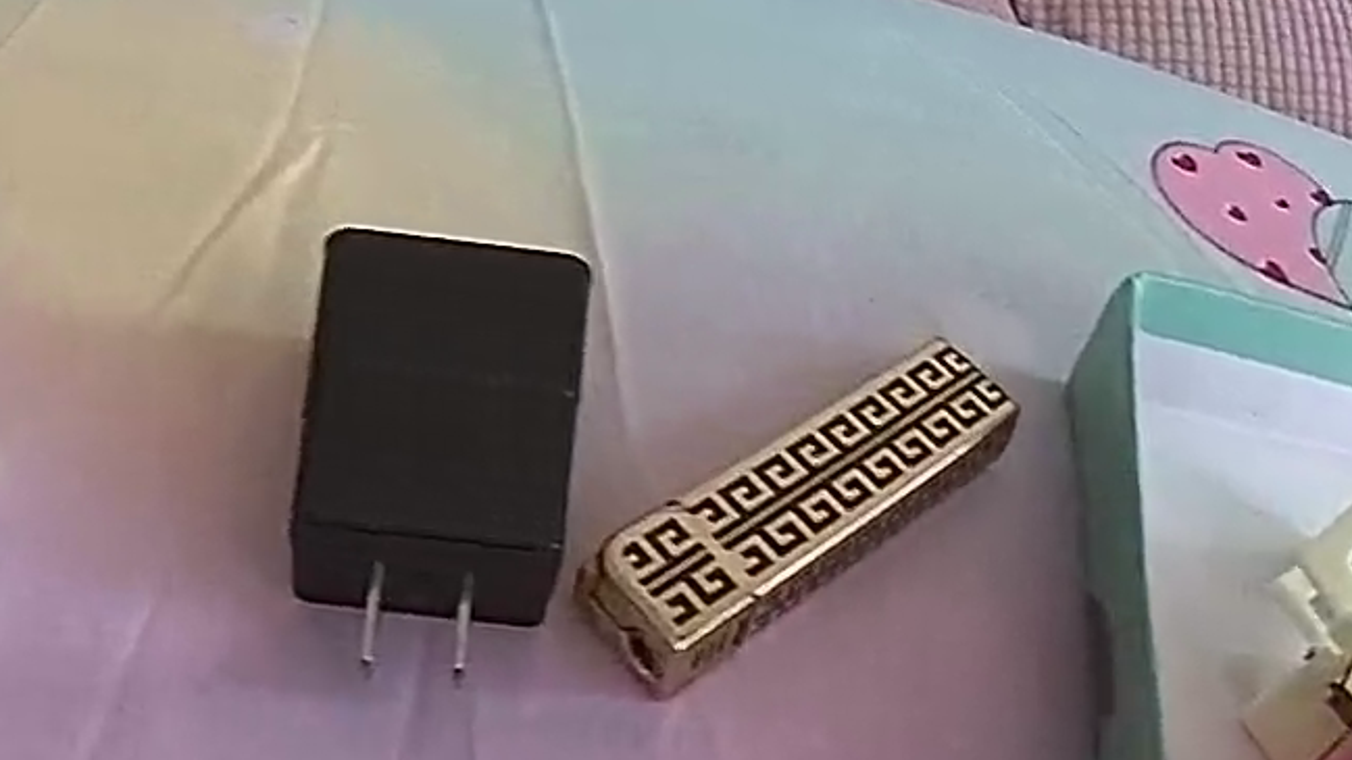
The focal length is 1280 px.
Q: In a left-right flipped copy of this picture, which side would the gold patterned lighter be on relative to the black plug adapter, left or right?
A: left
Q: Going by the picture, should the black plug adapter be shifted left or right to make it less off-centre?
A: right
